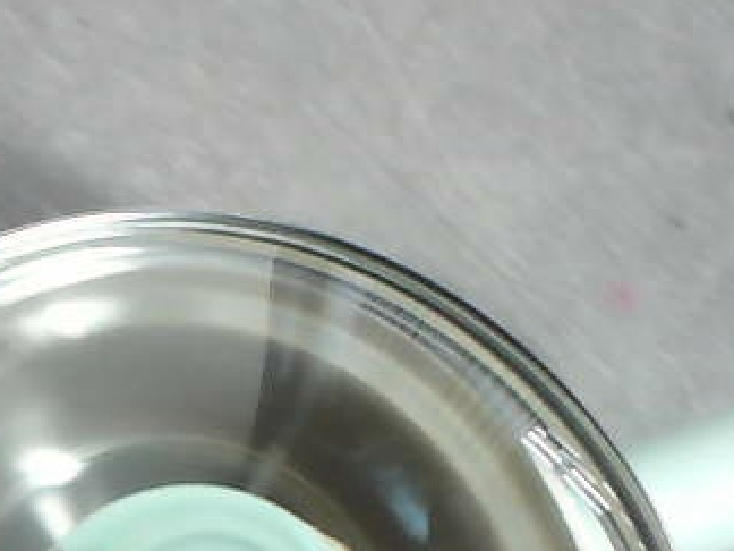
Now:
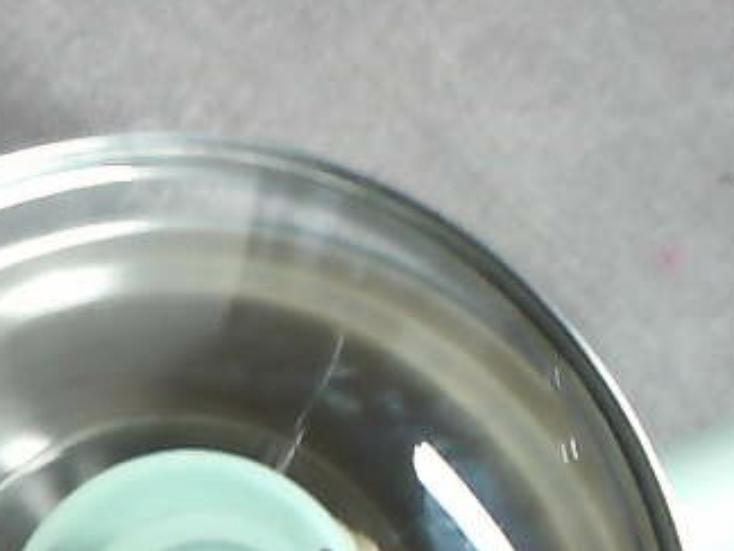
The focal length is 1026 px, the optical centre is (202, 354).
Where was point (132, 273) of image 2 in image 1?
[127, 311]
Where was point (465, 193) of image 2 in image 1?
[435, 236]
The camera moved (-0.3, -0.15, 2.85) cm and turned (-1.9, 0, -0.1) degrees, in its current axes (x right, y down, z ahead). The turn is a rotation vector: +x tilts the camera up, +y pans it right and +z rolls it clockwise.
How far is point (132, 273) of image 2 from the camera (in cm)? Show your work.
Same point in image 1: (127, 311)
Lens distortion: small
Corrected for the turn = (127, 311) rotated by (1.9, 0, 0.1) degrees = (127, 277)
Disparity in x = 127 - 132 = -5 px, too small to triangulate
Depth by eye ≈ 17.6 cm
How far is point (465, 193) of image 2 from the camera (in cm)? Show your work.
Same point in image 1: (435, 236)
Lens distortion: small
Corrected for the turn = (435, 236) rotated by (1.9, 0, 0.1) degrees = (436, 202)
Disparity in x = 436 - 465 = -29 px
Pixels from centre = 436 - 202 = 234 px
Depth = (focal length × move right - pixels from centre × move ahead) / disparity = (1026 × (-0.3) - 234 × 2.85) / (-29) = (-307.8 - 666.9) / (-29) = -974.7 / (-29) = 33.6 cm
